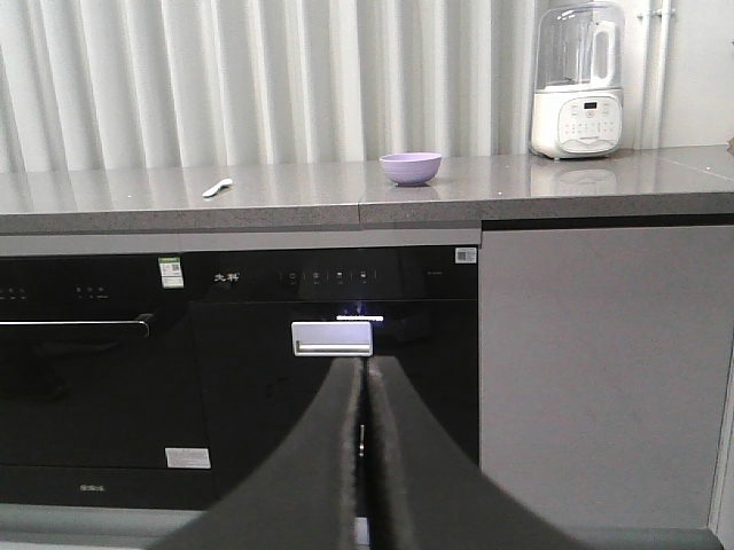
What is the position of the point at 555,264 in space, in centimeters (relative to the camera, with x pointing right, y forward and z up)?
(34.6, 104.7, -1.4)

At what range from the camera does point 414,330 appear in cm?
112.8

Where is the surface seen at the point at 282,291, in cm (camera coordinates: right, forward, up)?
(-16.8, 113.3, -7.0)

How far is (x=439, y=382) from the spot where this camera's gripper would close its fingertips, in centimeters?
107.0

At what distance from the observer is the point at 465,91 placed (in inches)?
63.21

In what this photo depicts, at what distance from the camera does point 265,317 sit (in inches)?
45.46

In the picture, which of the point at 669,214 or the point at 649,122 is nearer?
the point at 669,214

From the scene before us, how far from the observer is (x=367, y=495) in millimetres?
110

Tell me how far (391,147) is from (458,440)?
0.86 m

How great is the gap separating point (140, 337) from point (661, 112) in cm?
139.9

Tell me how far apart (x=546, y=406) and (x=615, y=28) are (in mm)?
879

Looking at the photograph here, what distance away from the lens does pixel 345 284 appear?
43.89 inches

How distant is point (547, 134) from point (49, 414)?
1.33 metres

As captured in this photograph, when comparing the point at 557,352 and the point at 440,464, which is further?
the point at 557,352

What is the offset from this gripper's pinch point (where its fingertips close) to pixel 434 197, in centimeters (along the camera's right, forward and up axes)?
(12.6, 94.8, 14.1)

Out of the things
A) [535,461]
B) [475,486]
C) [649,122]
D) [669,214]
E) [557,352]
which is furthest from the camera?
[649,122]

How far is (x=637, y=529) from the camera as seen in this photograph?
47.75 inches

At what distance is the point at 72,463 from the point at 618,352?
1208 mm

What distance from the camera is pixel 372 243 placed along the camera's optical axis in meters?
1.08

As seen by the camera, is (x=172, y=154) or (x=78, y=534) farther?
(x=172, y=154)

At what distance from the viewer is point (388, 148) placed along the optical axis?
5.493 ft

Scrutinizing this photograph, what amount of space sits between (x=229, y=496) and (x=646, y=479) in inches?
51.89

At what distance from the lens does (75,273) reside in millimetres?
1167

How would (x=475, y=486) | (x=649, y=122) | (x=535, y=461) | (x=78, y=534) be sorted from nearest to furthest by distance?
(x=475, y=486), (x=535, y=461), (x=78, y=534), (x=649, y=122)

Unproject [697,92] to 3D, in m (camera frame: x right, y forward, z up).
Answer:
(0.868, 1.507, 0.433)

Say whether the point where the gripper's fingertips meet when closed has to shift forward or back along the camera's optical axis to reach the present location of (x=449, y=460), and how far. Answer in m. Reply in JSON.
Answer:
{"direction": "back", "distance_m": 0.041}

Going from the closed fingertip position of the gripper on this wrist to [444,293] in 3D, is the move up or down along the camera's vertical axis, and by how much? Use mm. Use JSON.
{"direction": "down", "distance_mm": 42}
